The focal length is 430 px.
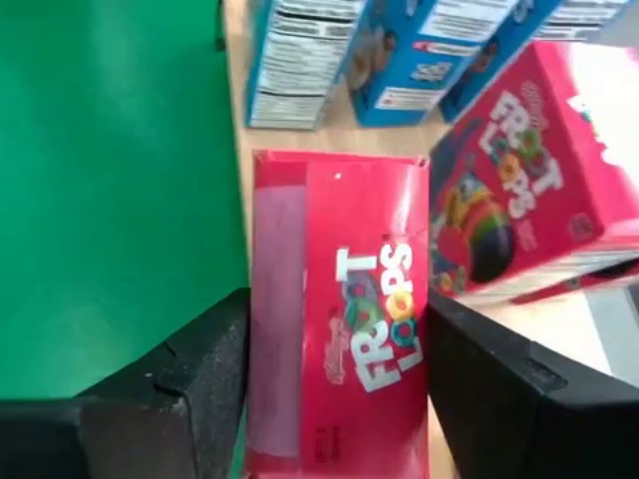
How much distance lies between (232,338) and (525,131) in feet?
0.420

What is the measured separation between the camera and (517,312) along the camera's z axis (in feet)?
0.815

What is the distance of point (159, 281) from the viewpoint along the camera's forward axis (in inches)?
9.76

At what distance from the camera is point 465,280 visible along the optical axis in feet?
0.628

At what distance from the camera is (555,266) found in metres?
0.155

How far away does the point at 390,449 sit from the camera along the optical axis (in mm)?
86

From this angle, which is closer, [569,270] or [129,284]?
[569,270]

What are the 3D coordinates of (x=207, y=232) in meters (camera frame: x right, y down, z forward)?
(-0.069, -0.005, 0.264)

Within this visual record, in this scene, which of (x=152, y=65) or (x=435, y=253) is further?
(x=152, y=65)

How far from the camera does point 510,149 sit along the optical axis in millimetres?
162

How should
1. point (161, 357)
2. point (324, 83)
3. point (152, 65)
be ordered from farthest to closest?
1. point (152, 65)
2. point (324, 83)
3. point (161, 357)

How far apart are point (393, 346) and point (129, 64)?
28.5cm

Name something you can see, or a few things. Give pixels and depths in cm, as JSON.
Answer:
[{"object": "red cereal box", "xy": [337, 331], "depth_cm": 8.6}]

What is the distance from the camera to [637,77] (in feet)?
0.487

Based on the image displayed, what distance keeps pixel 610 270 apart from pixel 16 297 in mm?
292

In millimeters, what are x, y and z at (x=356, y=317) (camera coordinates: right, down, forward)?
(7, 15, 87)

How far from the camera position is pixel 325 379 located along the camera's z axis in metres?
0.085

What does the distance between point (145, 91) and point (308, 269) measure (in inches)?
9.93
